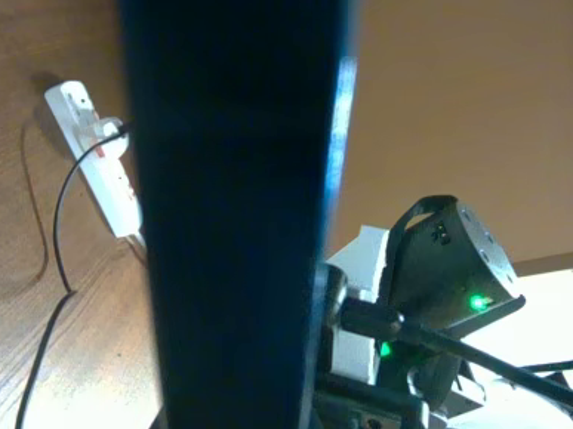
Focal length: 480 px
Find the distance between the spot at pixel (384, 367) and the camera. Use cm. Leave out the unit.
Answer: 28
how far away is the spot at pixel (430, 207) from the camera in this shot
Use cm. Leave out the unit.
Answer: 26
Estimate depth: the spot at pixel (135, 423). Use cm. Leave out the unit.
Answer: 55
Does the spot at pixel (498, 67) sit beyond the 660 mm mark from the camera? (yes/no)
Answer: Yes.
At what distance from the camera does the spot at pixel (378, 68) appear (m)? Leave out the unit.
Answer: 0.90
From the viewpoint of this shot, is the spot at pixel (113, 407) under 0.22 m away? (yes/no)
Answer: No.
